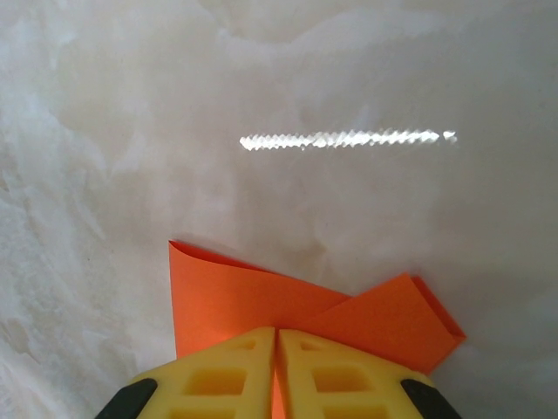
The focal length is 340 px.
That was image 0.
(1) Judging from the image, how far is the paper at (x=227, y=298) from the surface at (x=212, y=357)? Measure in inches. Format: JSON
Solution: {"value_in": 0.8}
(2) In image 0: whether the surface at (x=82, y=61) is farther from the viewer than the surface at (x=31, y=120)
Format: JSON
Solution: {"value": false}
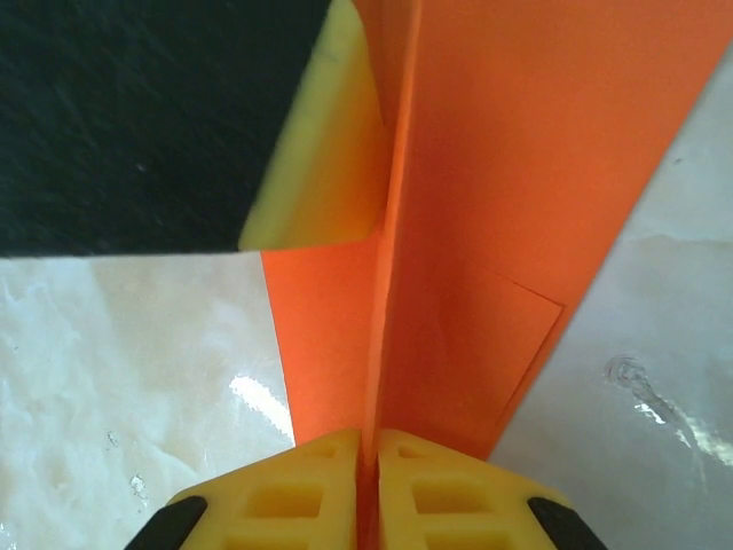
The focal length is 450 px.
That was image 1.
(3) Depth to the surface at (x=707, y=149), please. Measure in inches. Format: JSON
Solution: {"value_in": 3.3}
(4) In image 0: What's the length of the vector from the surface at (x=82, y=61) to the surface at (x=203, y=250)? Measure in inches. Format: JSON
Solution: {"value_in": 2.6}
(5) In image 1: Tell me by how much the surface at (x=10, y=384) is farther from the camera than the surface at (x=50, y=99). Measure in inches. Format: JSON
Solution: {"value_in": 4.0}
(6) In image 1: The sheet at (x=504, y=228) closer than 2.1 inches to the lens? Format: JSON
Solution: {"value": false}
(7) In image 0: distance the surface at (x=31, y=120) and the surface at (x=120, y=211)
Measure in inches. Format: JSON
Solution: {"value_in": 2.0}
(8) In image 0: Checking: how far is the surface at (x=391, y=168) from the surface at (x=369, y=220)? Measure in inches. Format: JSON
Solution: {"value_in": 0.4}
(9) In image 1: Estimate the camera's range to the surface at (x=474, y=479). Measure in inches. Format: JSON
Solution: {"value_in": 2.7}
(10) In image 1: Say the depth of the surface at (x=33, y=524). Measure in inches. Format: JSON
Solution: {"value_in": 5.2}
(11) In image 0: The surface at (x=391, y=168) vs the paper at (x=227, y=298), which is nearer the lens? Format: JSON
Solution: {"value": "surface at (x=391, y=168)"}
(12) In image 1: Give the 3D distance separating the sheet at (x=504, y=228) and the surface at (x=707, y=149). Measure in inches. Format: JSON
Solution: {"value_in": 1.5}
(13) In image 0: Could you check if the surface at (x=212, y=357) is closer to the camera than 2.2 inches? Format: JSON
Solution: {"value": false}
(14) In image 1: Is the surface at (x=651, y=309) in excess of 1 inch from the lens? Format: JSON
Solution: {"value": true}
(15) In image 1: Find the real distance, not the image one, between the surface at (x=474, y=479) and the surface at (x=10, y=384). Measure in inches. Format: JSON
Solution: {"value_in": 5.9}
